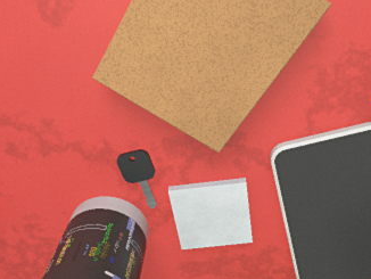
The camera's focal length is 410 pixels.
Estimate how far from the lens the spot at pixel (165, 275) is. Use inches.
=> 13.1 inches
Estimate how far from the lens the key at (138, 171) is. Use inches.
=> 11.2 inches
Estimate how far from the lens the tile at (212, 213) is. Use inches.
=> 11.6 inches
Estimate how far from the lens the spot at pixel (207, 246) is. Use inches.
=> 12.1 inches
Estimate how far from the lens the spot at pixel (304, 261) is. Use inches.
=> 12.1 inches
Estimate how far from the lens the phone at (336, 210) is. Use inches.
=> 11.2 inches
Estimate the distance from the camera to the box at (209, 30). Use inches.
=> 8.7 inches
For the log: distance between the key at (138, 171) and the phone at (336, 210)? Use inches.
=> 5.6 inches
